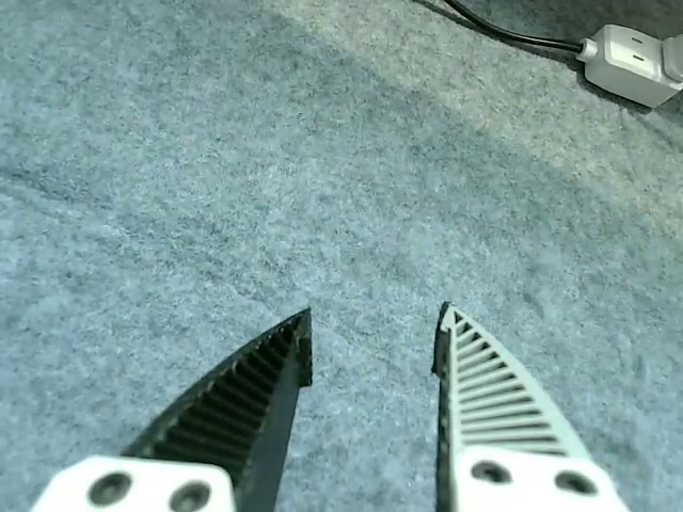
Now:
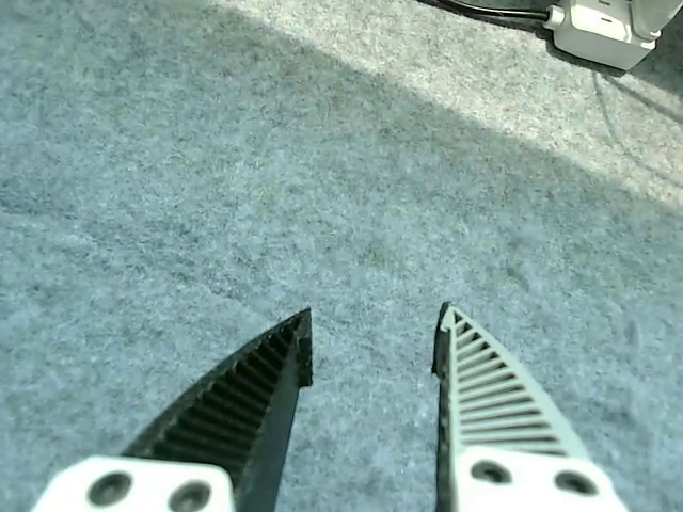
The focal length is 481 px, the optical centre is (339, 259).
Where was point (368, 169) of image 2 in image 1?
[397, 184]
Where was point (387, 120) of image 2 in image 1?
[419, 137]
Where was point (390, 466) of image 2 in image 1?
[398, 479]
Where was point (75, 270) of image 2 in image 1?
[107, 260]
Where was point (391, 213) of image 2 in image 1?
[416, 230]
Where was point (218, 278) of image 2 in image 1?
[244, 280]
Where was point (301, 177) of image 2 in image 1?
[332, 187]
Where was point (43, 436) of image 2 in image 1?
[64, 422]
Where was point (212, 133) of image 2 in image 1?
[249, 136]
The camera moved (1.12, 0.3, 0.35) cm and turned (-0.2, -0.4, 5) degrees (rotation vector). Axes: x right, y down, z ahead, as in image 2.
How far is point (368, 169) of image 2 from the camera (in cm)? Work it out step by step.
Same point in image 1: (397, 184)
Lens distortion: small
With the camera's turn undone = (397, 184) rotated by (0.2, 0.4, -5) degrees = (394, 177)
Parallax in x = 394 - 368 = 26 px
Pixels from centre = 394 - 339 = 55 px
Depth = (focal length × move right - pixels from centre × move ahead) / parallax = (481 × 1.12 - 55 × 0.35) / 26 = (538.72 - 19.25) / 26 = 519.47 / 26 = 20.0 cm
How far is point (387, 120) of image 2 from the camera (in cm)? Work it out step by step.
Same point in image 1: (419, 137)
Lens distortion: small
With the camera's turn undone = (419, 137) rotated by (0.2, 0.4, -5) degrees = (411, 128)
Parallax in x = 411 - 387 = 24 px
Pixels from centre = 411 - 339 = 72 px
Depth = (focal length × move right - pixels from centre × move ahead) / parallax = (481 × 1.12 - 72 × 0.35) / 24 = (538.72 - 25.2) / 24 = 513.52 / 24 = 21.4 cm
